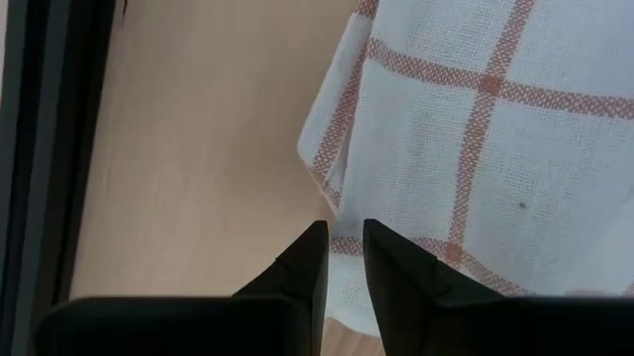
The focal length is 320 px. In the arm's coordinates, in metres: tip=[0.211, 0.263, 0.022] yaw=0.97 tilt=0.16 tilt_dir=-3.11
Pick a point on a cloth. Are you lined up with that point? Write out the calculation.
Cloth: pixel (468, 137)
Going straight down, the gripper lands at: (349, 222)
Offset right in the picture ≈ 0.042 m
Offset up in the picture ≈ 0.032 m
Picture right, in the arm's axes = (cos(yaw), sin(yaw)) = (cos(0.97), sin(0.97)) = (0.565, 0.825)
Picture up, in the arm's axes = (-sin(yaw), cos(yaw)) = (-0.825, 0.565)
Move = offset right × picture right + offset up × picture up = 0.042 × (0.565, 0.825) + 0.032 × (-0.825, 0.565) = (-0.003, 0.053) m
Goal = tip + move = (0.211, 0.263) + (-0.003, 0.053) = (0.208, 0.316) m
Length of the move = √((-0.003)² + 0.053²) = 0.053 m
Lined up (within 0.02 m)? 0.053 ≥ 0.02, so no
